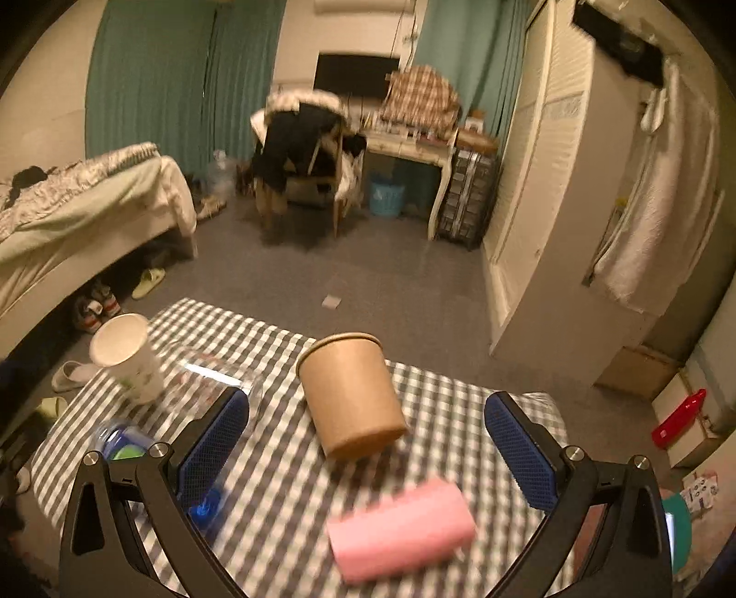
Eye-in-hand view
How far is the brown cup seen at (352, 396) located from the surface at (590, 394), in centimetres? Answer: approx 134.6 cm
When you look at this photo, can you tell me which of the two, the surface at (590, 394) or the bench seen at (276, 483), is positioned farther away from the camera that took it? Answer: It's the surface at (590, 394).
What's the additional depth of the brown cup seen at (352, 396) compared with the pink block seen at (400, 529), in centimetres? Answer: That's about 6.6 cm.
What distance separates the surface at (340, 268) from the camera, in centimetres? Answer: The camera is 154.1 cm from the surface at (340, 268).
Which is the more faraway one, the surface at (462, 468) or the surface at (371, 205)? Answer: My answer is the surface at (371, 205).
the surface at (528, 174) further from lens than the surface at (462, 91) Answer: No.
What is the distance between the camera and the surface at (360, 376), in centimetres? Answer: It's 22.0 cm away.
